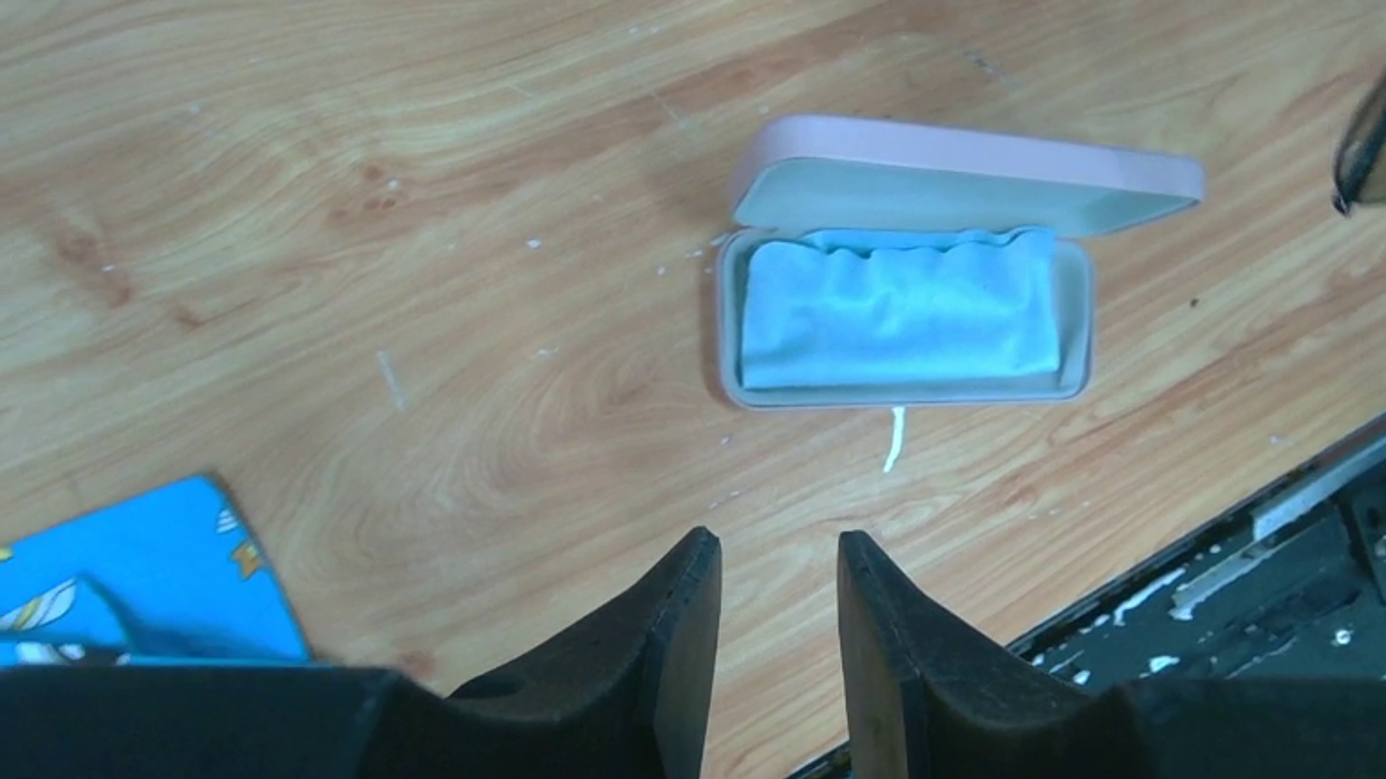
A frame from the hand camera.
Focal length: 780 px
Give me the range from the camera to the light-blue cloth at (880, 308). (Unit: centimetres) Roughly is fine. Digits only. 31
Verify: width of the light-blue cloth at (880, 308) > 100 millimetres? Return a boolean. false
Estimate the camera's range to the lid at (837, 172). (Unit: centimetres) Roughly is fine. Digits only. 24
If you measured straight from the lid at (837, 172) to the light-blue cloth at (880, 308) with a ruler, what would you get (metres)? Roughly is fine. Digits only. 0.08
